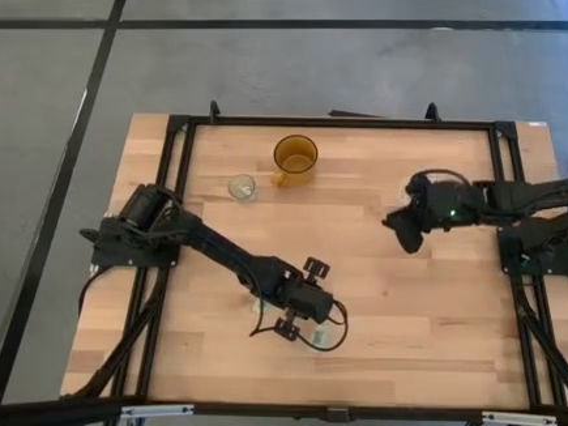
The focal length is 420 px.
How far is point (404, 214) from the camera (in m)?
0.83
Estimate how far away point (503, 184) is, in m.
0.74
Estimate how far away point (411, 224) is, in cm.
78.7
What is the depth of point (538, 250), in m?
0.91
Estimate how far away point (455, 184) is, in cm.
71.9
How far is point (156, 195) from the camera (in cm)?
69.5
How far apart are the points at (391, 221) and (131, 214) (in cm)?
49.0
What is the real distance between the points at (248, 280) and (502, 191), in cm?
47.9
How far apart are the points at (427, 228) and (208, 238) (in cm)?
42.0
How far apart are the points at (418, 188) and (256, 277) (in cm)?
34.4
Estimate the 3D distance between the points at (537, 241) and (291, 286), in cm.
53.5
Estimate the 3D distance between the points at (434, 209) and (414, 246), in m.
0.08
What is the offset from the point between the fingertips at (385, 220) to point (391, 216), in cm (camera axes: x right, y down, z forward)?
1.2, -0.8, 0.5
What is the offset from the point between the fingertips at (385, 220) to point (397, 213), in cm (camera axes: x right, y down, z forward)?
2.5, -1.5, -0.6
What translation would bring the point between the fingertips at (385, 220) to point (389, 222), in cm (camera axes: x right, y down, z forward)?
0.4, 0.3, -3.1
